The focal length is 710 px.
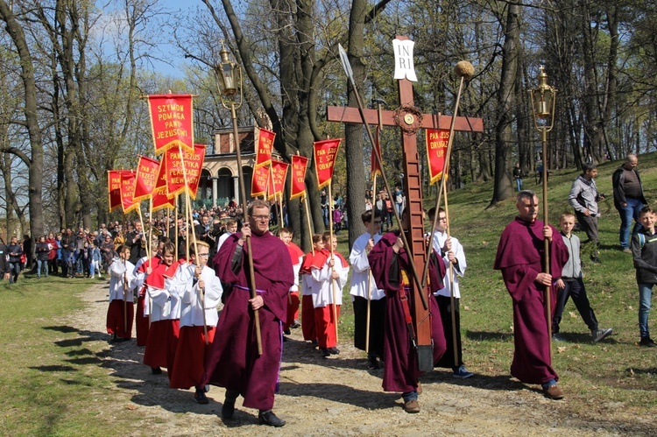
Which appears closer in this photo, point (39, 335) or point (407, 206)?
point (407, 206)

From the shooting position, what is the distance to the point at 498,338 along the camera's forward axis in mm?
10000

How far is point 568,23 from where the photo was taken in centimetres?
3084

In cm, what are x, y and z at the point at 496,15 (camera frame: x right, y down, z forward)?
(463, -561, 1967)

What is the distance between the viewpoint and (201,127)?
206 feet

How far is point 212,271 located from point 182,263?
637mm

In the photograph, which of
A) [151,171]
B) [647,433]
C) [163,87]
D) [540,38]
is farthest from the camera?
[163,87]

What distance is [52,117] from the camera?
2955 centimetres

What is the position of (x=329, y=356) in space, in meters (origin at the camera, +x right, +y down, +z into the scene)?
(0.02, 1.98, 10.19)

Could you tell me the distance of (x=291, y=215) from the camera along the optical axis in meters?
19.5

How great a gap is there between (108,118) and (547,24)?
1989cm

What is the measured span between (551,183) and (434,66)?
7.32 metres

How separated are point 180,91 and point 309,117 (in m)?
40.8

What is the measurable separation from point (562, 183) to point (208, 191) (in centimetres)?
4191

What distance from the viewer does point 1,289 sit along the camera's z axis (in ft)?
69.6

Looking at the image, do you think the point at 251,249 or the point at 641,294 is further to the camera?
the point at 641,294

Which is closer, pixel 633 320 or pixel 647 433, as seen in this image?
pixel 647 433

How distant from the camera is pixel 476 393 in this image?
739cm

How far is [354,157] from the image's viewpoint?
14.4m

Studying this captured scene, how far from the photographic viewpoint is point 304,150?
58.1 feet

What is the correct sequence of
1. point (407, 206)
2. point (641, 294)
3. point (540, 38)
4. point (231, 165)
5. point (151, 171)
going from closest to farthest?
1. point (407, 206)
2. point (641, 294)
3. point (151, 171)
4. point (540, 38)
5. point (231, 165)

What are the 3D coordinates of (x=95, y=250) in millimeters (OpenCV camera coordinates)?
(-8693, 1211, 26625)

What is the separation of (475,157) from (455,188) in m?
2.52
